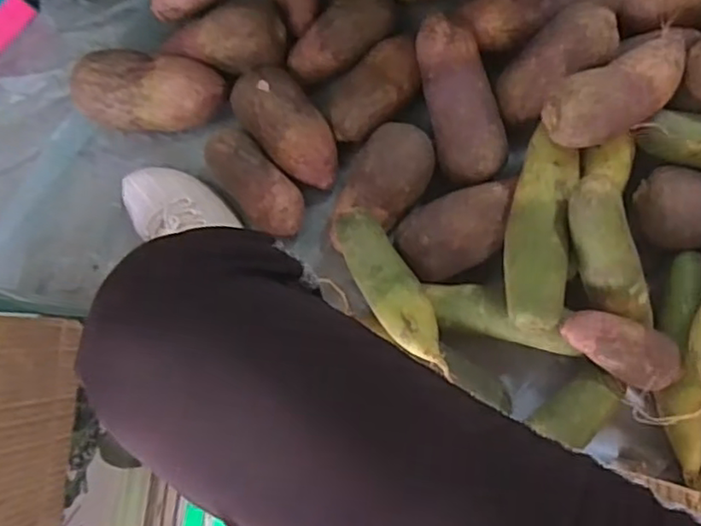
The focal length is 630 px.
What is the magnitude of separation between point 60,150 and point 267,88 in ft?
0.91

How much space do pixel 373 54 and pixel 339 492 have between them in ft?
1.67

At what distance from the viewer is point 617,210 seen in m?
0.55

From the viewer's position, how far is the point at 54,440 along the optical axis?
0.42 meters

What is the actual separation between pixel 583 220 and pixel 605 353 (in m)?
0.13

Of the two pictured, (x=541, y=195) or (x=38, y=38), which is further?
(x=38, y=38)

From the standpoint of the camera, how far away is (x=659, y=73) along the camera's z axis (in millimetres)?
563

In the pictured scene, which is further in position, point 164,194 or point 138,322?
point 164,194

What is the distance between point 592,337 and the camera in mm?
583

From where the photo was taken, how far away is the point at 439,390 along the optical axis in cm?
33.5

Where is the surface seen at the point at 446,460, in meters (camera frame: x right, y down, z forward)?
(0.049, 0.102, 0.318)

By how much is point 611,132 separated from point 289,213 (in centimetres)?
33.8

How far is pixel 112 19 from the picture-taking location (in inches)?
31.53

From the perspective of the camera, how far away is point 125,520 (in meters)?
0.56

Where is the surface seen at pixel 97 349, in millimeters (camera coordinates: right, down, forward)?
(-114, 39, 292)

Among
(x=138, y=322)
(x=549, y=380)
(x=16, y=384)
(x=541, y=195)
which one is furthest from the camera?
(x=549, y=380)

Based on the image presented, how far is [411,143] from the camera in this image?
65.0 cm

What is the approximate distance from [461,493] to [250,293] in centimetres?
14.7

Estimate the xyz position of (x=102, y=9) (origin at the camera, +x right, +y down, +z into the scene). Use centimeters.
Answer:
(-30.0, -30.8, 80.1)

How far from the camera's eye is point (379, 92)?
2.208 ft

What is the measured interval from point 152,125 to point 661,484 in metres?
0.61

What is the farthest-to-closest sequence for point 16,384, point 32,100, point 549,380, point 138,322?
1. point 32,100
2. point 549,380
3. point 16,384
4. point 138,322

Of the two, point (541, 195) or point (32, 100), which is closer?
point (541, 195)
